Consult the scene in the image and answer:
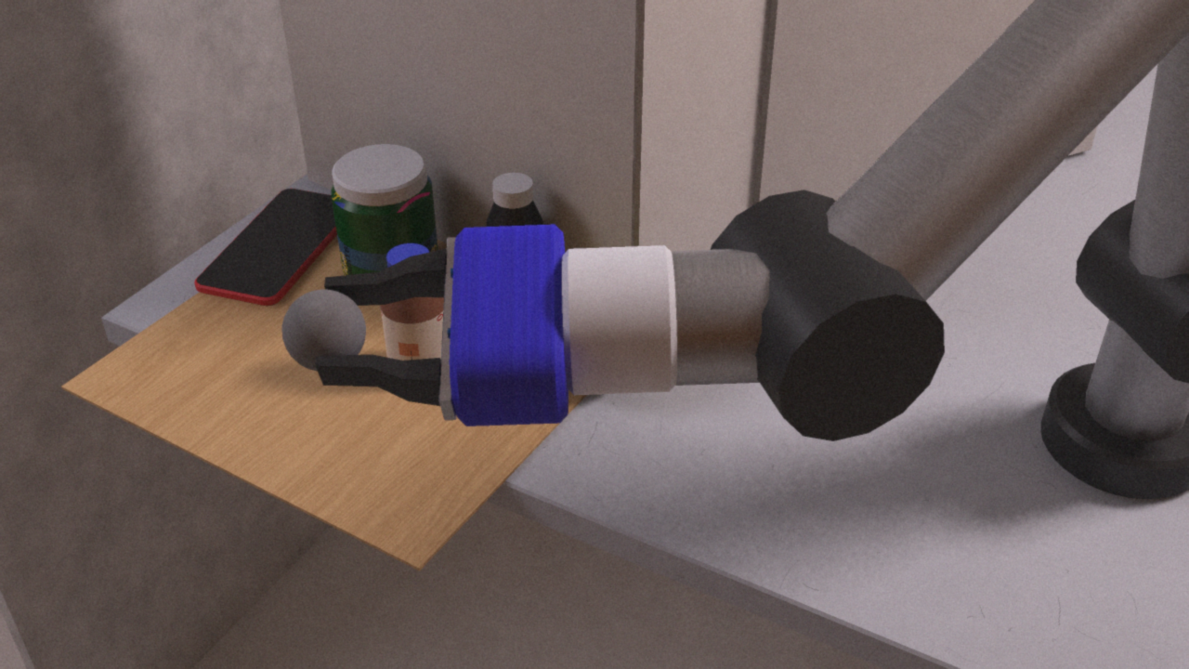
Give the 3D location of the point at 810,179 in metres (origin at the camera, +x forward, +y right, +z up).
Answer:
(1.071, 0.183, 0.131)

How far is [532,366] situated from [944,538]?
375 mm

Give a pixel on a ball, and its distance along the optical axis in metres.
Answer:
(322, 327), 0.591 metres

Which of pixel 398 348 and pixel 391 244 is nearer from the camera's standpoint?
pixel 398 348

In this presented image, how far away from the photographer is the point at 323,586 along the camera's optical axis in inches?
75.62

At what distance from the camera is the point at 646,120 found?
2.882 ft

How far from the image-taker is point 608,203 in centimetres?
93.1

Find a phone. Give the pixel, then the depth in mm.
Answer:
[272,249], 1059 mm

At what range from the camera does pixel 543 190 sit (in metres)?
0.97

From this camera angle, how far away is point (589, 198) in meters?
0.94

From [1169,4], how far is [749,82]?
16.62 inches

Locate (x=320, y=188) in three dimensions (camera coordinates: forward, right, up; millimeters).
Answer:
(1156, -251, 134)

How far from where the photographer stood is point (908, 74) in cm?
104.8

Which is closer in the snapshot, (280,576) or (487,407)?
(487,407)

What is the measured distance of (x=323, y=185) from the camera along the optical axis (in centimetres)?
115.2

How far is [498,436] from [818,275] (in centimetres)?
37.9

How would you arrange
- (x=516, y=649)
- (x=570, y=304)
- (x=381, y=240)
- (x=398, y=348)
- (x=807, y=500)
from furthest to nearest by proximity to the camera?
(x=516, y=649), (x=381, y=240), (x=398, y=348), (x=807, y=500), (x=570, y=304)

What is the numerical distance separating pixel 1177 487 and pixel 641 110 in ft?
1.44

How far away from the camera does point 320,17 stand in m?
1.03
